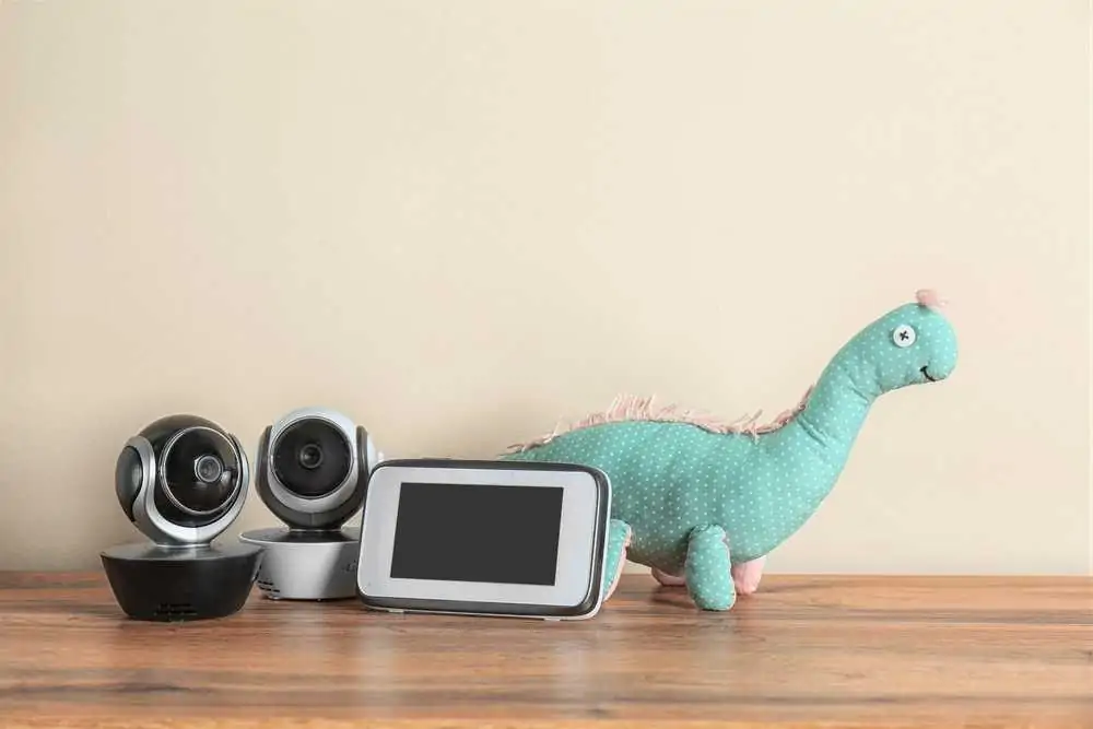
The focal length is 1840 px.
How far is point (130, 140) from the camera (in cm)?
130.6
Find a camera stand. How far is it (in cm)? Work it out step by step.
Pixel: (180, 579)
Edge pixels: (109, 581), (255, 577)
Size in pixels = √((255 - 109)² + (581 - 577)²) = 146 px
True size ≈ 8.5 cm
Depth = focal length · true size / size in pixels = 1840 · 8.5 / 146 = 107.1 cm
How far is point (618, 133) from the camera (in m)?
1.304
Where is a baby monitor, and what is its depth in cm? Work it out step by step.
Pixel: (485, 538)
Edge pixels: (361, 538), (606, 538)
Size in pixels = 606 - 361 = 245 px
True size ≈ 14.8 cm
Depth = focal length · true size / size in pixels = 1840 · 14.8 / 245 = 111.2 cm
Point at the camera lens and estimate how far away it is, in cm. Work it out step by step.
Pixel: (200, 472)
Edge pixels: (199, 427), (201, 515)
Size in pixels = √((201 - 199)² + (515 - 427)²) = 88 px
True size ≈ 5.2 cm
Depth = focal length · true size / size in pixels = 1840 · 5.2 / 88 = 108.7 cm
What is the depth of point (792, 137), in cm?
130.5
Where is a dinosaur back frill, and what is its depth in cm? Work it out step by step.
Pixel: (668, 415)
Edge pixels: (508, 448), (803, 409)
Size in pixels = √((803 - 508)² + (448 - 409)²) = 298 px
True size ≈ 19.1 cm
Depth = focal length · true size / size in pixels = 1840 · 19.1 / 298 = 117.9 cm
